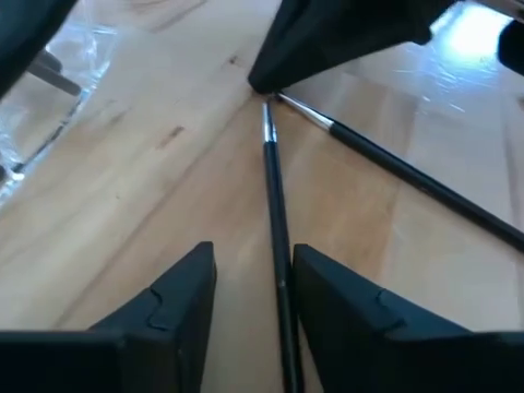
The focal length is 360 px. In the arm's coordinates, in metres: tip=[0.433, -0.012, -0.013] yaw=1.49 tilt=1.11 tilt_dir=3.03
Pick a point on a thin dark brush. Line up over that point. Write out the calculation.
Thin dark brush: at (274, 207)
Where the gripper would land: (252, 274)
Error right in the picture ~ 0.009 m
Error up in the picture ~ 0.026 m
Picture right, in the arm's axes = (cos(yaw), sin(yaw)) = (cos(1.49), sin(1.49)) = (0.081, 0.997)
Picture up, in the arm's axes = (-sin(yaw), cos(yaw)) = (-0.997, 0.081)
Move = error right * picture right + error up * picture up = 0.009 * (0.081, 0.997) + 0.026 * (-0.997, 0.081) = (-0.025, 0.011) m
New position = tip + move = (0.433, -0.012) + (-0.025, 0.011) = (0.408, -0.001) m
Distance to move = sqrt((-0.025)**2 + 0.011**2) = 0.027 m
Lined up to begin with (within 0.02 m)? 0.027 >= 0.02, so no
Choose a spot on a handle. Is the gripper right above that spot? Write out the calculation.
Handle: at (417, 186)
Where the gripper would land: (252, 274)
Error right in the picture ~ 0.069 m
Error up in the picture ~ 0.041 m
Picture right, in the arm's axes = (cos(yaw), sin(yaw)) = (cos(1.49), sin(1.49)) = (0.081, 0.997)
Picture up, in the arm's axes = (-sin(yaw), cos(yaw)) = (-0.997, 0.081)
Move = error right * picture right + error up * picture up = 0.069 * (0.081, 0.997) + 0.041 * (-0.997, 0.081) = (-0.035, 0.072) m
New position = tip + move = (0.433, -0.012) + (-0.035, 0.072) = (0.398, 0.060) m
Distance to move = sqrt((-0.035)**2 + 0.072**2) = 0.080 m
Lined up (within 0.02 m)? 0.080 >= 0.02, so no
